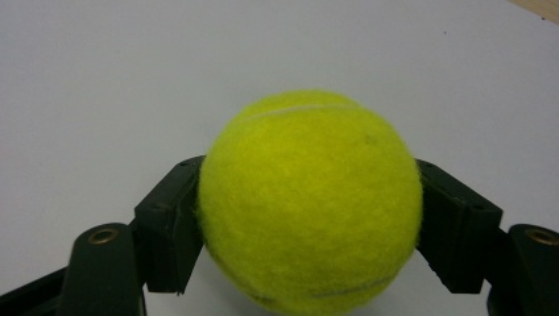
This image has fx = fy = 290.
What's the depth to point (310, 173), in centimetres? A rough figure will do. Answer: 7 centimetres
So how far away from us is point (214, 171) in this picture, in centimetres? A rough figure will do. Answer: 7 centimetres
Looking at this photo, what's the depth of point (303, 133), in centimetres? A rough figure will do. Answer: 7 centimetres
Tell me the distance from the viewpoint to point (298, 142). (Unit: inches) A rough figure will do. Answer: 3 inches
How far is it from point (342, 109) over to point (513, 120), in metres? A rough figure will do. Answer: 0.17 metres
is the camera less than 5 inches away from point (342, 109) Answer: yep
